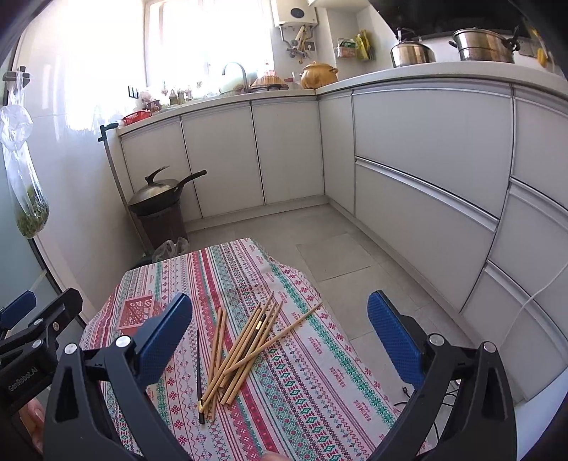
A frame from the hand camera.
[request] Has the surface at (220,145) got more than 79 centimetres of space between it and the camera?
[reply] Yes.
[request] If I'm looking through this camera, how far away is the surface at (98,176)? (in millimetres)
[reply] 738 millimetres.
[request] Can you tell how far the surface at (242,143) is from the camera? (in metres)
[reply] 1.150 metres.
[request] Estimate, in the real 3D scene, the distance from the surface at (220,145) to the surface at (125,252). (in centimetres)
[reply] 77.8 centimetres.
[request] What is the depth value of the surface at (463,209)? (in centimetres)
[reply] 43.5 centimetres.
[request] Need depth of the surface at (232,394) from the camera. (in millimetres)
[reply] 261 millimetres.
